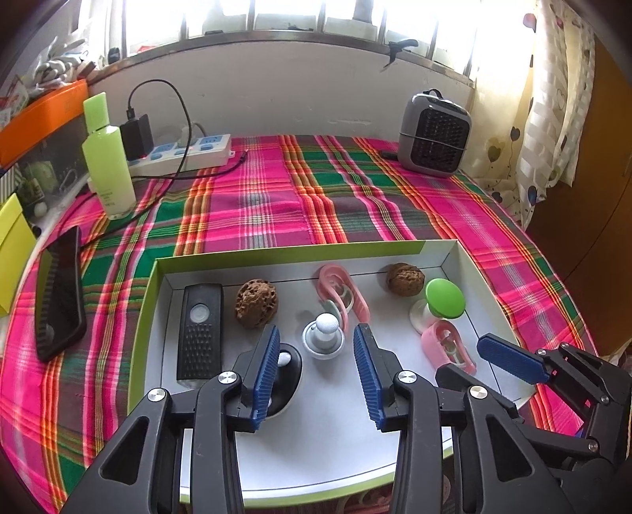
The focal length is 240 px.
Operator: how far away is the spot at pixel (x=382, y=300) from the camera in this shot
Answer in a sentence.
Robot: The spot at pixel (x=382, y=300) appears at a camera distance of 179 millimeters.
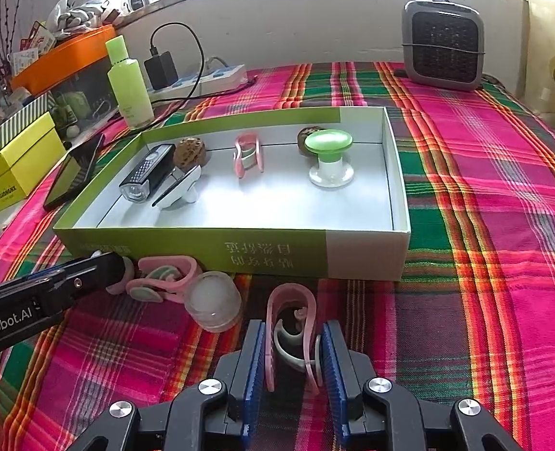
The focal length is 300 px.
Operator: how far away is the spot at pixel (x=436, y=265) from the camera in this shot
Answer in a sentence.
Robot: The spot at pixel (x=436, y=265) appears at a camera distance of 143 millimeters.
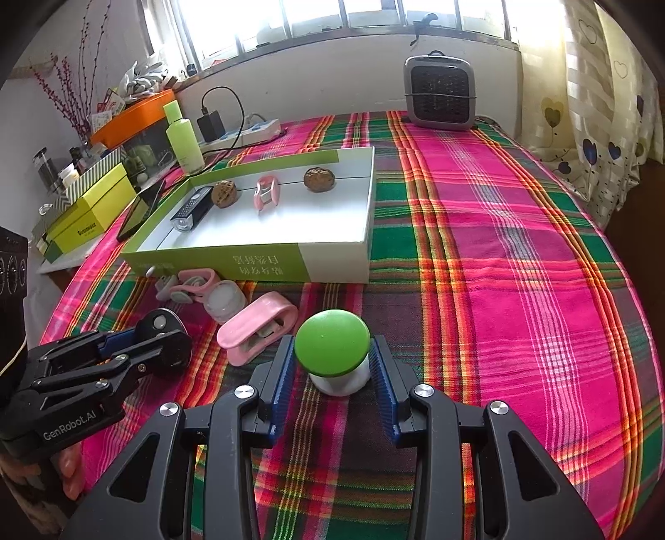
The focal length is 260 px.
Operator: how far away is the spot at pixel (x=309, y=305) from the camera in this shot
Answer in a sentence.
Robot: The spot at pixel (x=309, y=305) appears at a camera distance of 160 millimeters.
